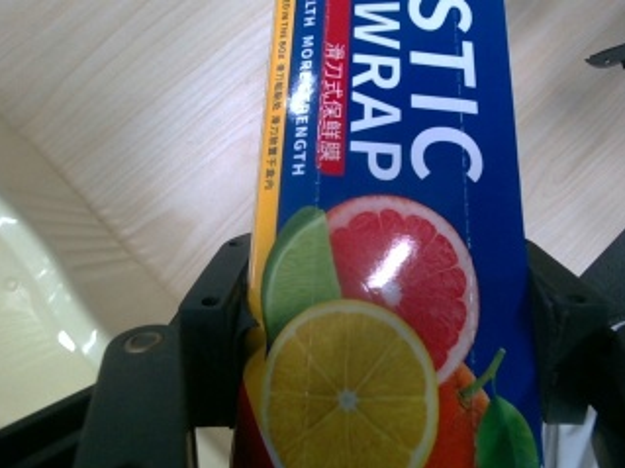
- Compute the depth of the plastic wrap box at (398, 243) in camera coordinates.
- 0.084 meters.
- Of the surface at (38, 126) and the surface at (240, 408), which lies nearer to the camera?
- The surface at (240, 408).
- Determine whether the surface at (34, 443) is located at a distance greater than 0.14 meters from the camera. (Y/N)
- N.
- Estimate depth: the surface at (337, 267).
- 0.082 meters.
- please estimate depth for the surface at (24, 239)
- 0.160 meters.
